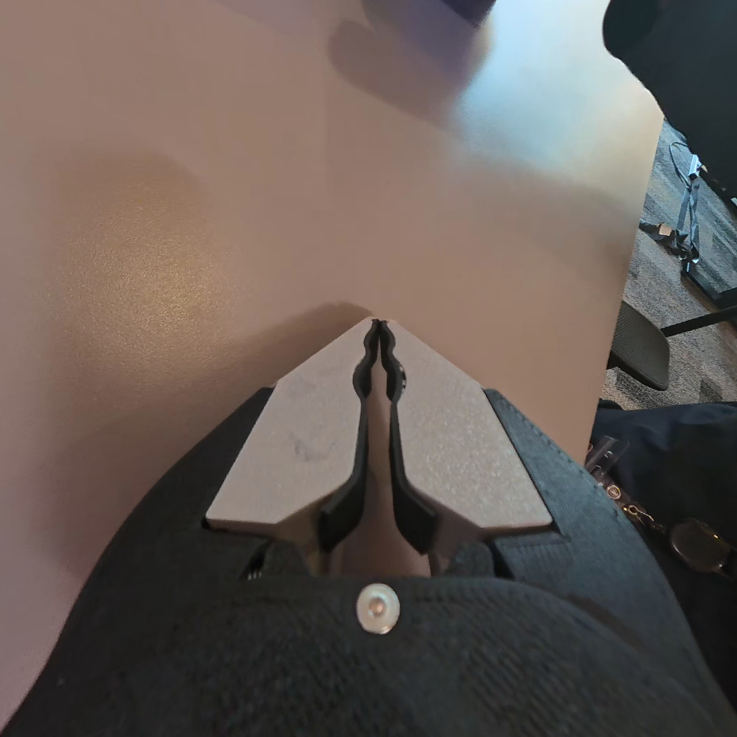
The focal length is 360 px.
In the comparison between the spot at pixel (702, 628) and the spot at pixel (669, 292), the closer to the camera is the spot at pixel (702, 628).
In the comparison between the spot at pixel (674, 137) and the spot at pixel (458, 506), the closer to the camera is the spot at pixel (458, 506).
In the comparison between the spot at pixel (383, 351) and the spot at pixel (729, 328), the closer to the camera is the spot at pixel (383, 351).
